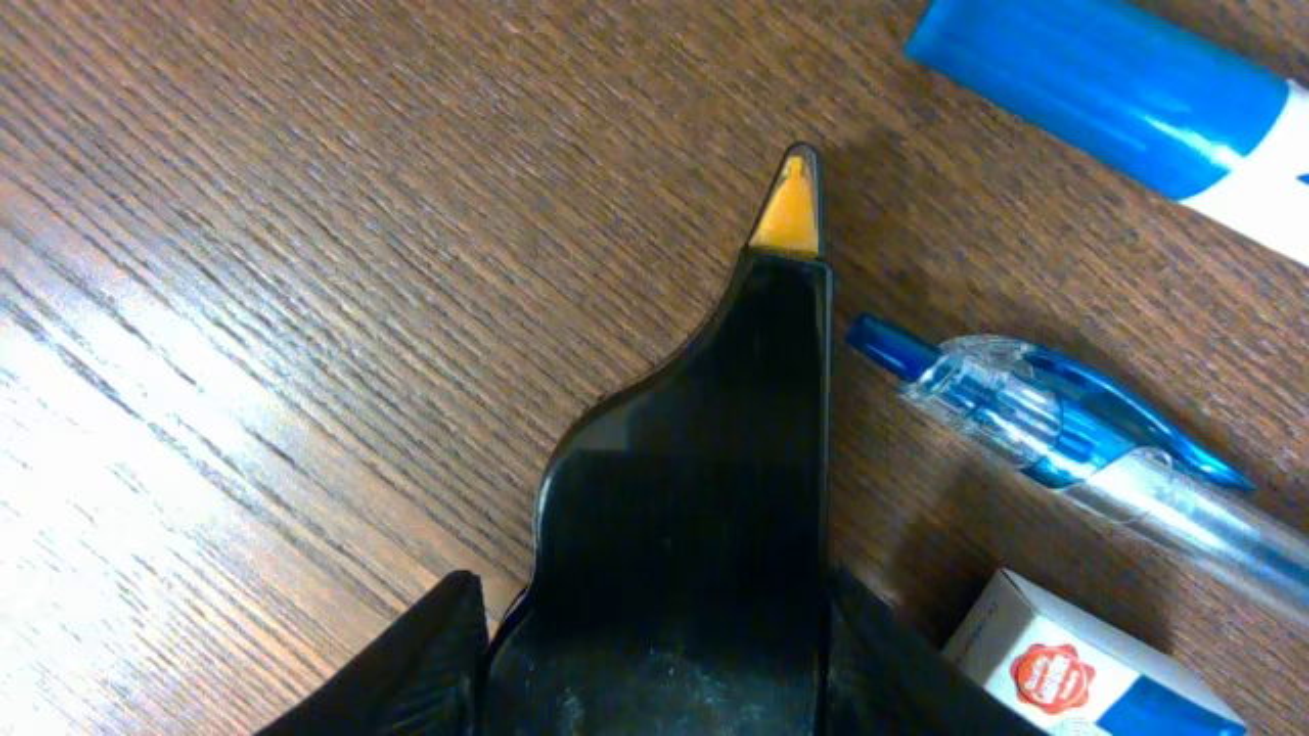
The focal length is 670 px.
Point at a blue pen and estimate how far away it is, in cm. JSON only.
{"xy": [1060, 422], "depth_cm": 8.5}
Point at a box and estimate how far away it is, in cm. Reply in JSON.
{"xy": [1089, 683], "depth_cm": 8.1}
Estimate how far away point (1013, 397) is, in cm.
8.5
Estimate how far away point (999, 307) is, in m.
0.092
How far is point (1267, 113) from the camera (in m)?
0.072
